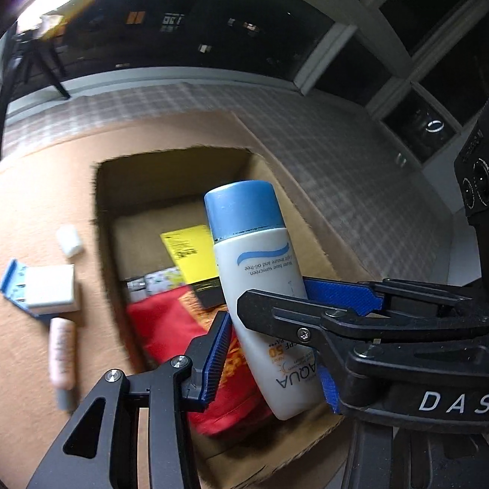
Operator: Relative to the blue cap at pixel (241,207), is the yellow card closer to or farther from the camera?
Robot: farther
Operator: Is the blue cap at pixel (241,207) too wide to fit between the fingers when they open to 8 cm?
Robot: no
